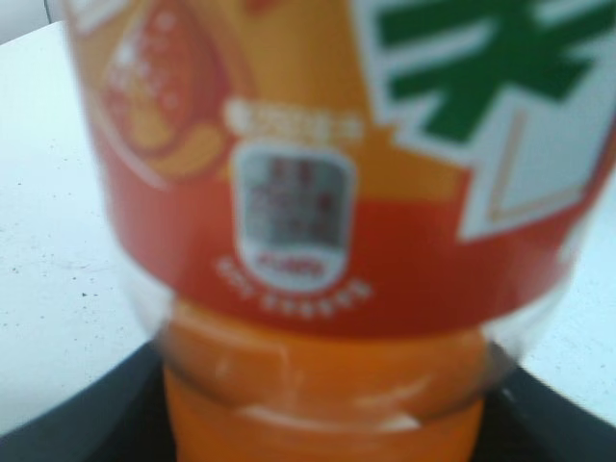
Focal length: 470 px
viewer distance to the surface at column 86, row 220 - 24.0 centimetres
viewer distance to the surface at column 92, row 256 - 21.9 centimetres
viewer distance to the surface at column 89, row 254 - 22.0 centimetres
viewer distance to the surface at column 53, row 320 - 18.8 centimetres
viewer distance to the surface at column 46, row 16 - 41.5 centimetres
viewer distance to the surface at column 51, row 367 - 17.1 centimetres
depth reading for the surface at column 590, row 315 - 20.0 centimetres
